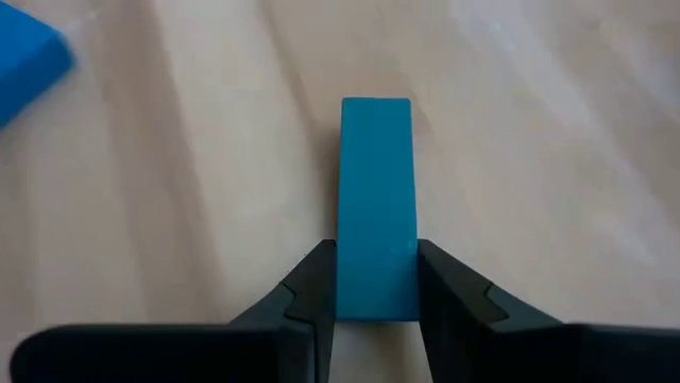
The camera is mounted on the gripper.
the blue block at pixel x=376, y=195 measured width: 2 centimeters
